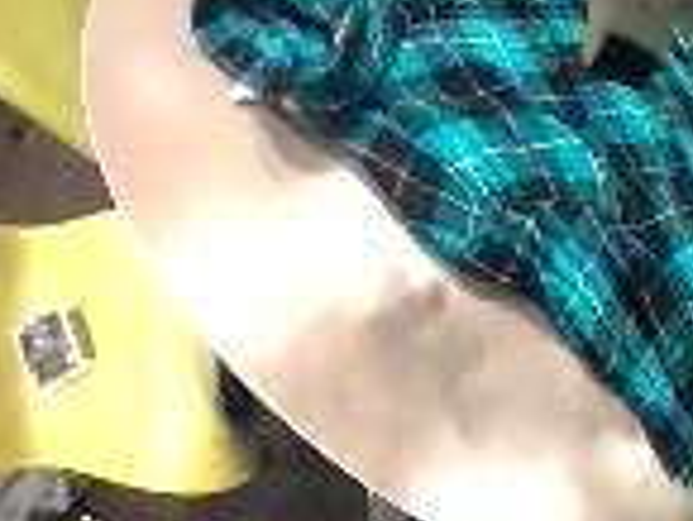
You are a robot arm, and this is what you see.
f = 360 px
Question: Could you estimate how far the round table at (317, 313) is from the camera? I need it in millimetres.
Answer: Looks like 203 mm.

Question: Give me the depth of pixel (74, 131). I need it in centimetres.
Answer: Pixel (74, 131) sits about 38.2 cm away.

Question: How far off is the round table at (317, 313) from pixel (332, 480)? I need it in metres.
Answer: Somewhere around 0.901 m.

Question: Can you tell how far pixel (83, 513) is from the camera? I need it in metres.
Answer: It's 0.782 m away.

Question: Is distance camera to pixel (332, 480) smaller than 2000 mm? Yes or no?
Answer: yes

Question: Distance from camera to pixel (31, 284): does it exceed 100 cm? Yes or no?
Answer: no

